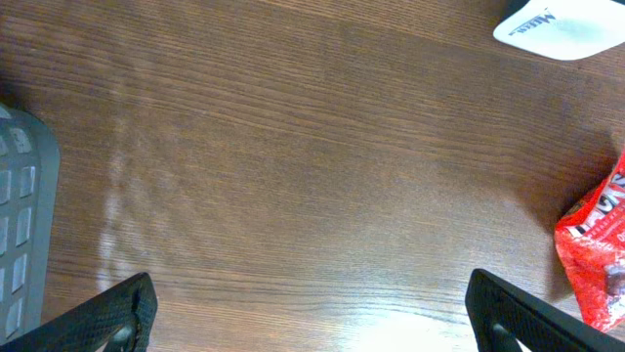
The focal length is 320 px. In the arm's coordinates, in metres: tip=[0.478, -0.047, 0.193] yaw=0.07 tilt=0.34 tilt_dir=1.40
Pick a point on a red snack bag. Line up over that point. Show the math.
Red snack bag: pixel (591, 226)
Where the gripper would land: (294, 185)
Gap right in the picture ≈ 0.278 m
Gap up in the picture ≈ -0.036 m
Picture right, in the arm's axes = (cos(yaw), sin(yaw)) = (cos(0.07), sin(0.07)) = (0.998, 0.070)
Picture up, in the arm's axes = (-sin(yaw), cos(yaw)) = (-0.070, 0.998)
Move = gap right × picture right + gap up × picture up = 0.278 × (0.998, 0.070) + (-0.036) × (-0.070, 0.998) = (0.280, -0.016) m
Goal = tip + move = (0.478, -0.047) + (0.280, -0.016) = (0.758, -0.063) m
Distance to move = √(0.280² + (-0.016)²) = 0.280 m
Already lined up (within 0.02 m)? 0.280 ≥ 0.02, so no
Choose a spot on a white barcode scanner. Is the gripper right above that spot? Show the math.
White barcode scanner: pixel (564, 29)
Where the gripper would land: (294, 185)
Gap right in the picture ≈ 0.212 m
Gap up in the picture ≈ 0.132 m
Picture right, in the arm's axes = (cos(yaw), sin(yaw)) = (cos(0.07), sin(0.07)) = (0.998, 0.070)
Picture up, in the arm's axes = (-sin(yaw), cos(yaw)) = (-0.070, 0.998)
Move = gap right × picture right + gap up × picture up = 0.212 × (0.998, 0.070) + 0.132 × (-0.070, 0.998) = (0.202, 0.147) m
Goal = tip + move = (0.478, -0.047) + (0.202, 0.147) = (0.680, 0.100) m
Distance to move = √(0.202² + 0.147²) = 0.250 m
Lined up (within 0.02 m)? 0.250 ≥ 0.02, so no
